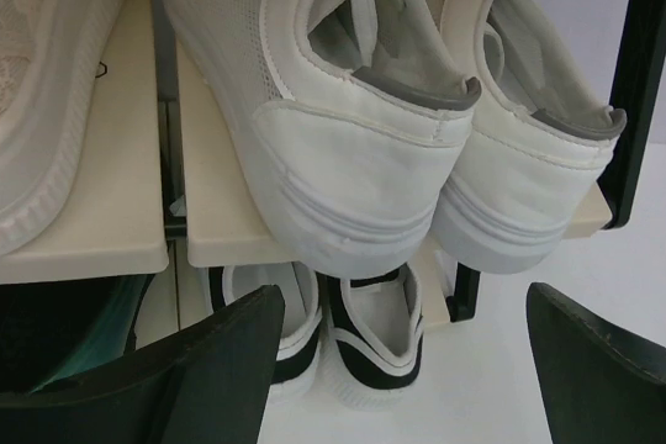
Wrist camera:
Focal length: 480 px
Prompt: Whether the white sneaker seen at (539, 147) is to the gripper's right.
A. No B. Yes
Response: B

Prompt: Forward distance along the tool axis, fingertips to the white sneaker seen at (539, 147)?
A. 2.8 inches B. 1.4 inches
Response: A

